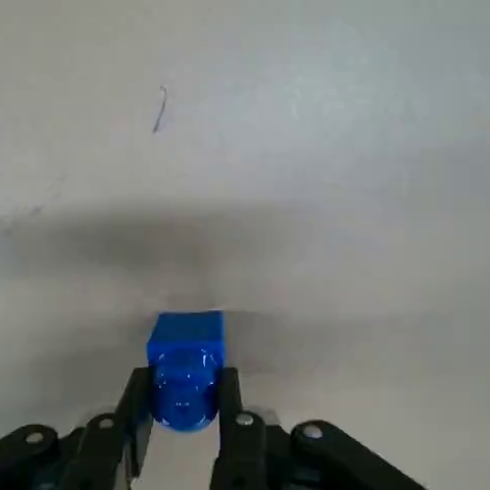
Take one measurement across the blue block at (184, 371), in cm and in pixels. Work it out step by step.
Actual size ≈ 2.4 cm
Endpoints: (155, 372), (219, 371)
Apparent size = √((219 − 155)² + (372 − 371)²) = 64 px
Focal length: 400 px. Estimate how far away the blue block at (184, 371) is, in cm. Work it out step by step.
Depth = focal length × actual size ÷ apparent size = 400 × 2.4 ÷ 64 = 15.0 cm
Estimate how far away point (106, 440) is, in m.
0.101
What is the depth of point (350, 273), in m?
0.185
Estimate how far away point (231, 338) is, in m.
0.191
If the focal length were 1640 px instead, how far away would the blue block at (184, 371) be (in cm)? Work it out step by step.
Depth = focal length × actual size ÷ apparent size = 1640 × 2.4 ÷ 64 = 61.5 cm
